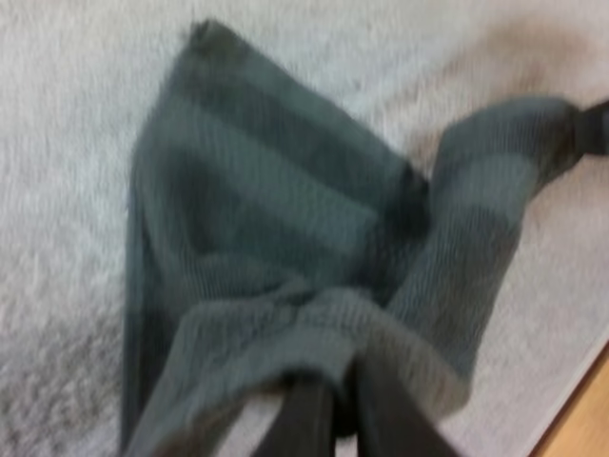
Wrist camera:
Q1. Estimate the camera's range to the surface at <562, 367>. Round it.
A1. The camera is 14 inches from the surface at <562, 367>.

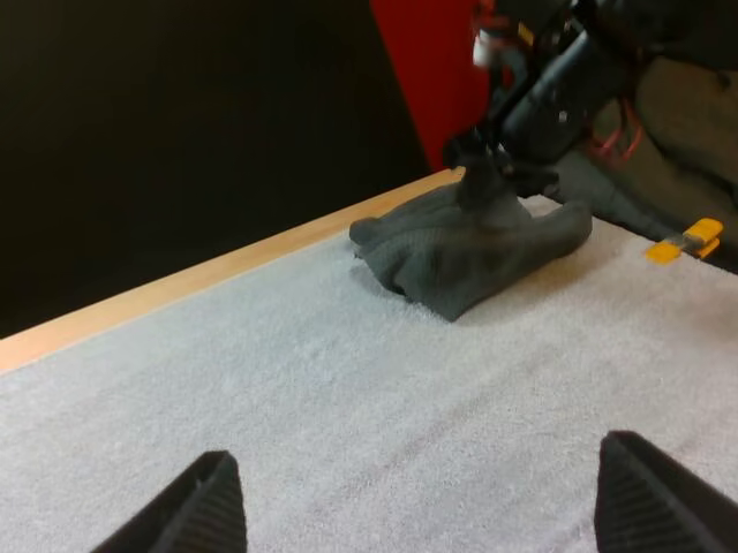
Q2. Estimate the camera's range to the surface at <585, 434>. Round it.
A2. The camera is 17 inches from the surface at <585, 434>.

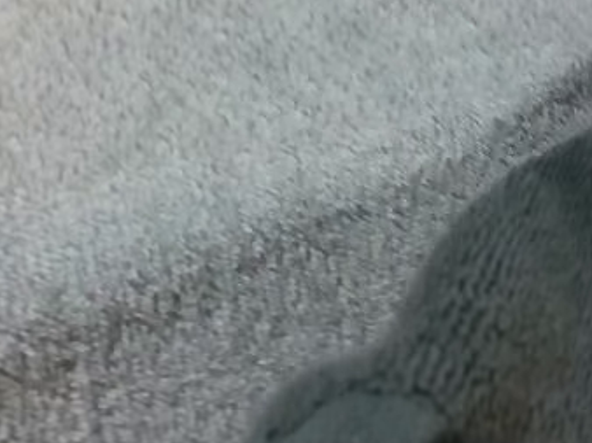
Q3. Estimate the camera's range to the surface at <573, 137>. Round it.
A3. The camera is 8 inches from the surface at <573, 137>.

